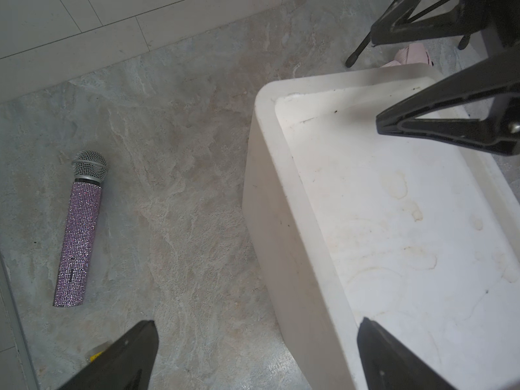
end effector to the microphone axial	222 millimeters
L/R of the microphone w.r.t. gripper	left
